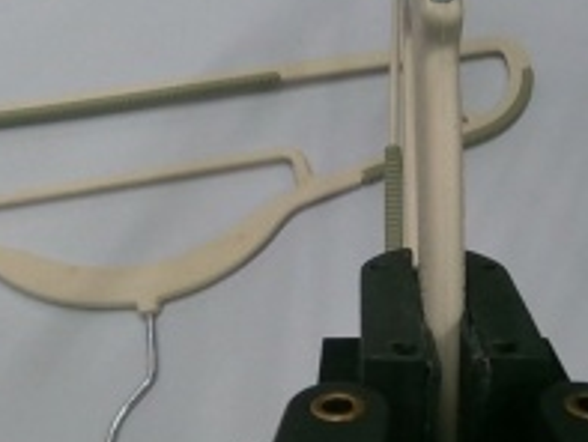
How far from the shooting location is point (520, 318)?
84 mm

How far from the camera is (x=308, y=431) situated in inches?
2.67

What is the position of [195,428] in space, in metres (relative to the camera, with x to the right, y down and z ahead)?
(-0.035, 0.076, 0.236)

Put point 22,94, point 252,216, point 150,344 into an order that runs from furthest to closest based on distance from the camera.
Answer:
point 22,94
point 252,216
point 150,344

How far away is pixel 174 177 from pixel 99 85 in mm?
80

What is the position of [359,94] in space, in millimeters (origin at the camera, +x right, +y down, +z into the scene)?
(35, -66, 341)

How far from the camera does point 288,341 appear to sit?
0.837 ft

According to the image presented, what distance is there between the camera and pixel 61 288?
0.272 m

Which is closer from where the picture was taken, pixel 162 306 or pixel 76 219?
pixel 162 306

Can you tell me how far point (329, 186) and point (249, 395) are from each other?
0.339ft

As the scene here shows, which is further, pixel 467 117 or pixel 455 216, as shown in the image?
pixel 467 117

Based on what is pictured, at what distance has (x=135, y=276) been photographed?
0.273 m

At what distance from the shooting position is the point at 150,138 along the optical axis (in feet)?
1.072

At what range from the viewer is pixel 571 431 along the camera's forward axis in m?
0.064

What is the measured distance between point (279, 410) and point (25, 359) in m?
0.100

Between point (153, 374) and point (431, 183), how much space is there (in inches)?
7.41

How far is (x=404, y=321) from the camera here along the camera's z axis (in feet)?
0.281

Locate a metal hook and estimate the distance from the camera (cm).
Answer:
[129, 401], 24.1 cm
